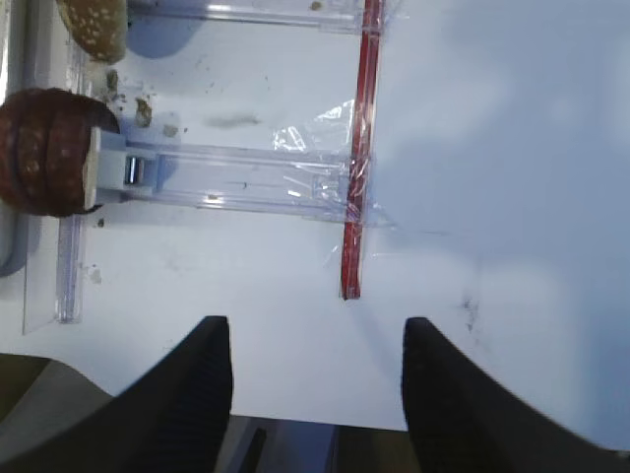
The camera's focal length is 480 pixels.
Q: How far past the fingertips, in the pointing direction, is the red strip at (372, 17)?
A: Still 19.7 cm.
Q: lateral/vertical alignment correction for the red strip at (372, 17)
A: Needs 3.2 cm to the right and 8.1 cm up to point at the red strip at (372, 17).
